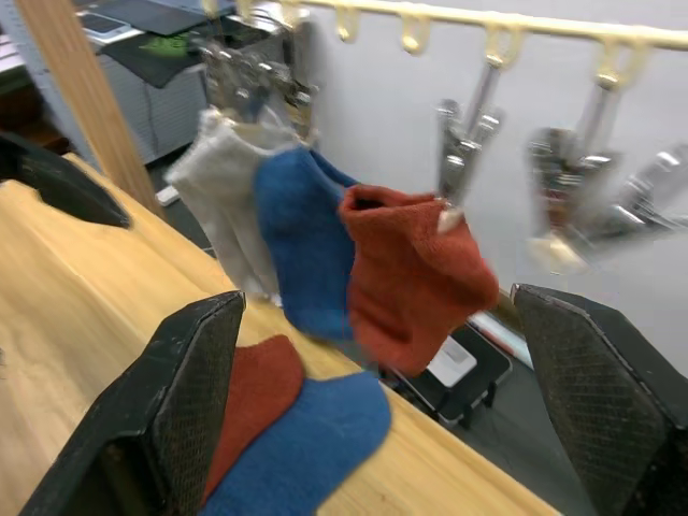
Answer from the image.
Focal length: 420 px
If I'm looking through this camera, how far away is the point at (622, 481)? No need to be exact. Approximately 7 centimeters
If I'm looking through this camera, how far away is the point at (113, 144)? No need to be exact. Approximately 52 centimeters
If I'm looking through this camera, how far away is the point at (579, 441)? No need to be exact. Approximately 8 centimeters
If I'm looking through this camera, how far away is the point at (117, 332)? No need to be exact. Approximately 38 centimeters
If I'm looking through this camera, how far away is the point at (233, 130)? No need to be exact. Approximately 28 centimeters
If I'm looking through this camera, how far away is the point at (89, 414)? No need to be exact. Approximately 6 centimeters
